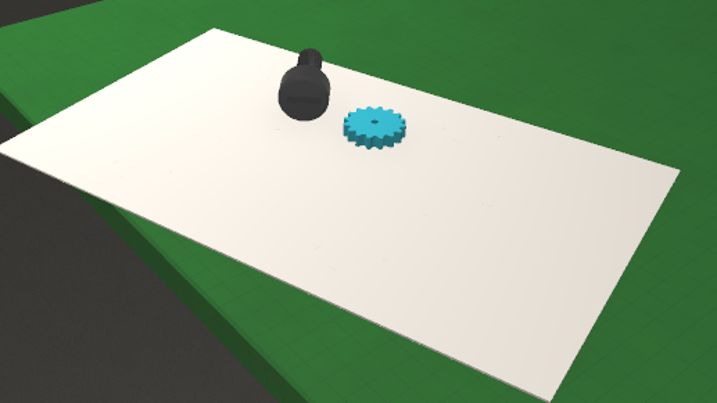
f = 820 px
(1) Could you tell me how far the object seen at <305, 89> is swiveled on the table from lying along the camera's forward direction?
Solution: approximately 0°
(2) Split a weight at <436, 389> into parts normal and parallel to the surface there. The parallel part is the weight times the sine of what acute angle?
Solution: approximately 0°
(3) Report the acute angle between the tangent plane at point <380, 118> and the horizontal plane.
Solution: approximately 1°
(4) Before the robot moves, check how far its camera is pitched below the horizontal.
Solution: approximately 36°
